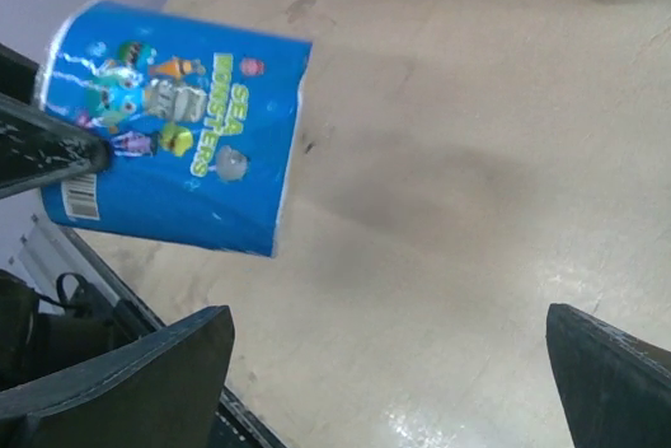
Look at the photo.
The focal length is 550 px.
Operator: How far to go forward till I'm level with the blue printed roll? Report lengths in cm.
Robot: About 10.6cm.
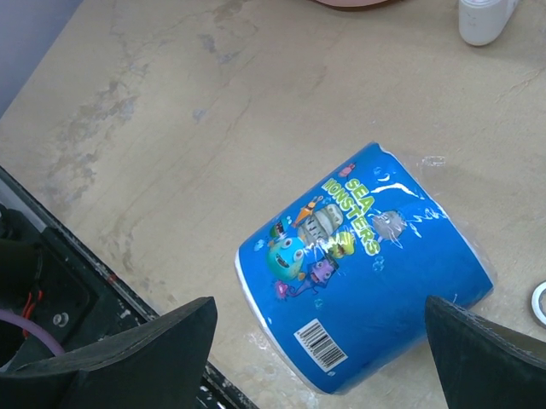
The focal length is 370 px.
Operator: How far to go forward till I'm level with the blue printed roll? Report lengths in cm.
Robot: About 2.9cm.
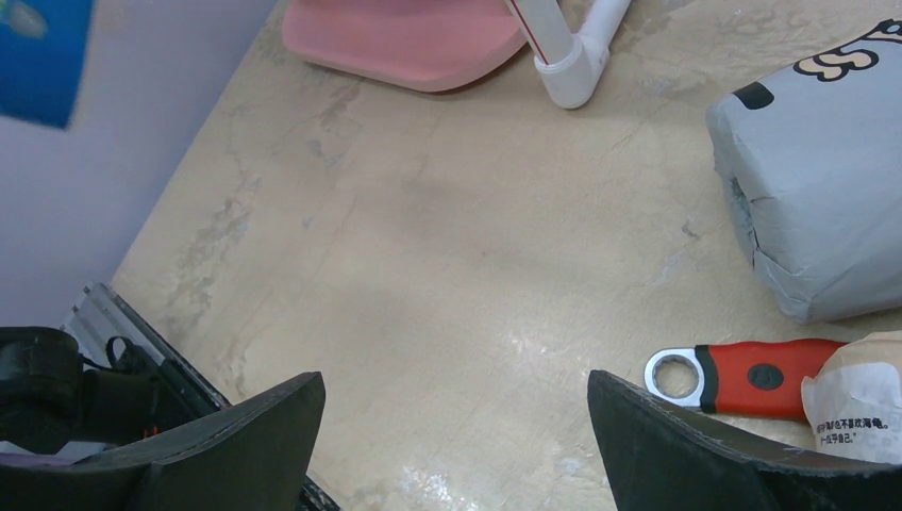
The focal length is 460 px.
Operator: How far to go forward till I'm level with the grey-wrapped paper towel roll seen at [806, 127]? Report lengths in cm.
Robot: About 7.2cm.
